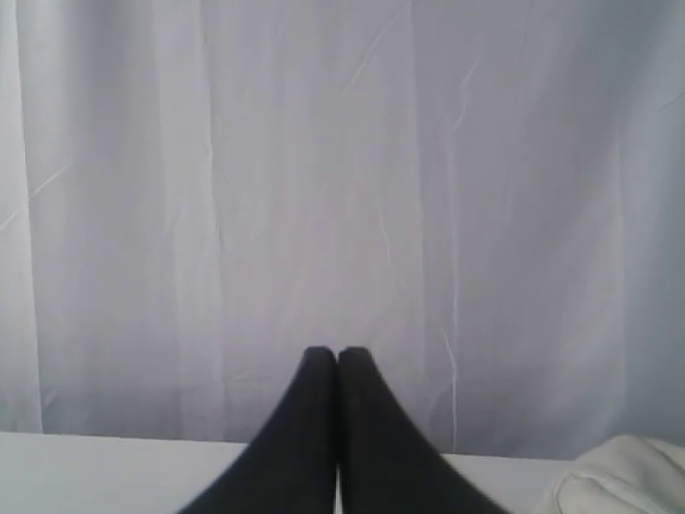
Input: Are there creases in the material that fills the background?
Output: Yes, several.
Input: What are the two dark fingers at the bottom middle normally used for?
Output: Gripping and picking things up.
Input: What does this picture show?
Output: Two dark gripper fingers point towards a pale surface with creased, whitish fabric hanging behind it and a cream-coloured, soft-looking item at the lower right.
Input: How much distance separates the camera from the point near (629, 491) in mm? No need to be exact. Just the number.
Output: 303
